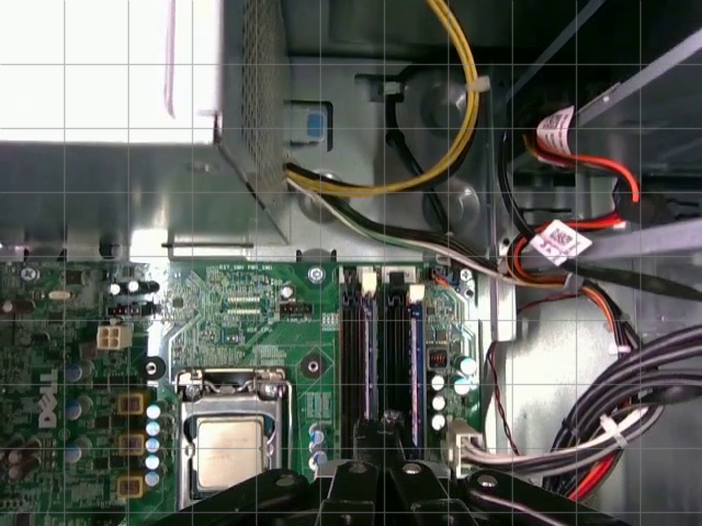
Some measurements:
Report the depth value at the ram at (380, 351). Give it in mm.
201
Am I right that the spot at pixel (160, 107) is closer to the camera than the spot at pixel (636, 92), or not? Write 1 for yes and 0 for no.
1
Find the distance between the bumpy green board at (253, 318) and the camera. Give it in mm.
206
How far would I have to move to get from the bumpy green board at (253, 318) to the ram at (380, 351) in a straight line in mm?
62
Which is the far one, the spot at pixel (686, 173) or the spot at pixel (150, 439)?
spot at pixel (686, 173)
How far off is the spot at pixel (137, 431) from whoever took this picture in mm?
196
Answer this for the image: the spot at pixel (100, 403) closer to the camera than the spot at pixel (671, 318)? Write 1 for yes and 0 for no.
0
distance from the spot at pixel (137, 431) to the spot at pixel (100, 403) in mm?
22
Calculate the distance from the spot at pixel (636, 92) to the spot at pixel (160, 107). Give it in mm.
137
